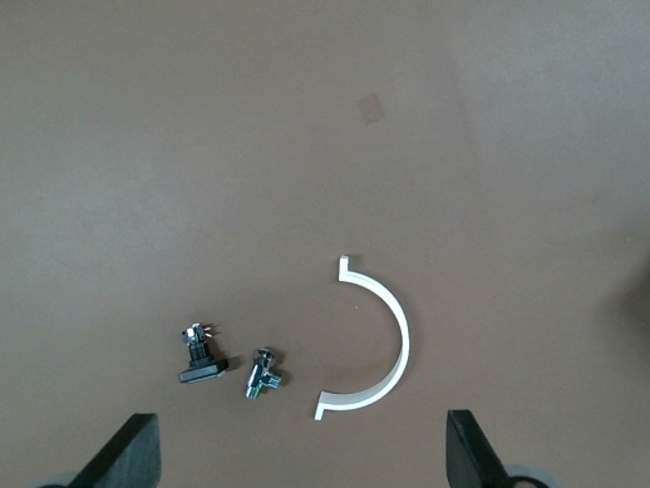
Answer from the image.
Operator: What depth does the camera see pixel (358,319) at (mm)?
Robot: 567 millimetres
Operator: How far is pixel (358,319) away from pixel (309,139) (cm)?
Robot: 21.3 centimetres
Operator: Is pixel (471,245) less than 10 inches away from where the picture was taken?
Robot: Nope
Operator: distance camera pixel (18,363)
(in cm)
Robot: 62.8 centimetres
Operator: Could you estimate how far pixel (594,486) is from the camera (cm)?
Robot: 55.8 centimetres
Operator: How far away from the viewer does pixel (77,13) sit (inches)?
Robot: 21.9 inches
